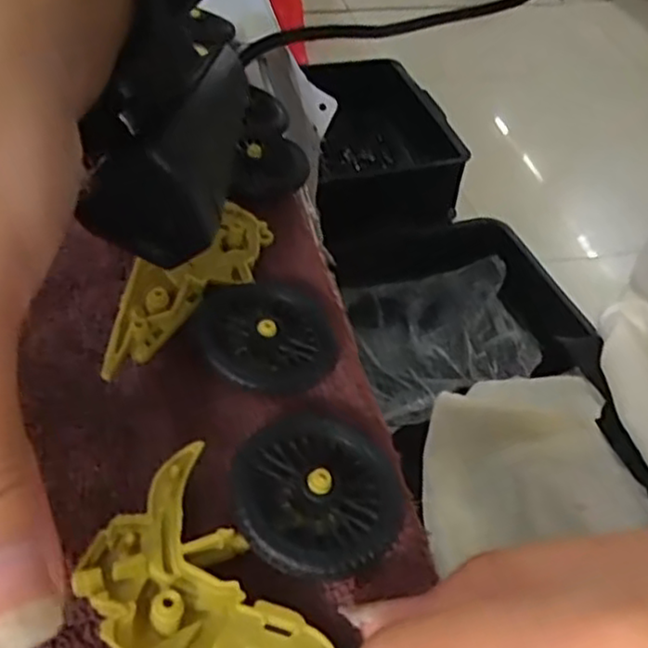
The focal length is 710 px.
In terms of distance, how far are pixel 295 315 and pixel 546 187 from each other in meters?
1.573

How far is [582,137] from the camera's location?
1647 mm

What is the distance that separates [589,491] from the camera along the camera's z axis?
0.938ft

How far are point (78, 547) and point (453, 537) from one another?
21.2 centimetres

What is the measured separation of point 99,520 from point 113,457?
18mm

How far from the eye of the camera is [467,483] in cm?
32.5

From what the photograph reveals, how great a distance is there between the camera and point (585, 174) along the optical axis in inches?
67.02

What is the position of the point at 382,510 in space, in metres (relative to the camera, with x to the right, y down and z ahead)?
(0.013, 0.042, 0.159)

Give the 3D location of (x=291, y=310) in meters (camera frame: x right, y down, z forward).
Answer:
(-0.009, -0.004, 0.199)

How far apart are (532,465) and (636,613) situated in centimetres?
22.5

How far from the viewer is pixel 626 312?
30.3cm

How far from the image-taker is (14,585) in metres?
0.104

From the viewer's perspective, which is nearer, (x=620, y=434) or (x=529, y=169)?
(x=620, y=434)

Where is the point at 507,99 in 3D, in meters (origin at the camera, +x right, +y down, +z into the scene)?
(0.386, -0.472, 1.482)

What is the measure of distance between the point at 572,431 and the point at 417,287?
0.800 m

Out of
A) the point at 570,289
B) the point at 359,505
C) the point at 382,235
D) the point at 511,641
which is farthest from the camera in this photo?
the point at 570,289

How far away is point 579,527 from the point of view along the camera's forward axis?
0.275m

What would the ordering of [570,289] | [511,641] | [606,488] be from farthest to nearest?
[570,289], [606,488], [511,641]

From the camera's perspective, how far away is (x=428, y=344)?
3.352ft

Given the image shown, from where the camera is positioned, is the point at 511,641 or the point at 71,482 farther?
the point at 71,482

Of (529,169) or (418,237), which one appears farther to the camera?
(529,169)

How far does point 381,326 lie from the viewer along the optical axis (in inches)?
40.93

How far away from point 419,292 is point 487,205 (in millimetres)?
581
